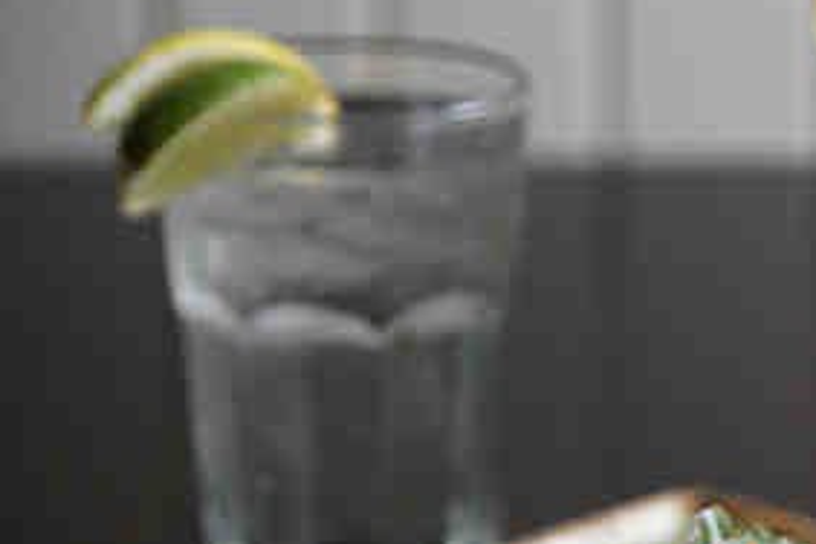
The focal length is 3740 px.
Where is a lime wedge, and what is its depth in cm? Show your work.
Position in the image: (177, 68)
Endpoints: (88, 96), (290, 47)
Apparent size = √((290 − 88)² + (96 − 47)²) = 208 px
Real size ≈ 4.4 cm
Depth = focal length × real size / apparent size = 3740 × 4.4 / 208 = 79.1 cm
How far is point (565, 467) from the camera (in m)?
0.960
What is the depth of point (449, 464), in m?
0.875
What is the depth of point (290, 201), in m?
0.830
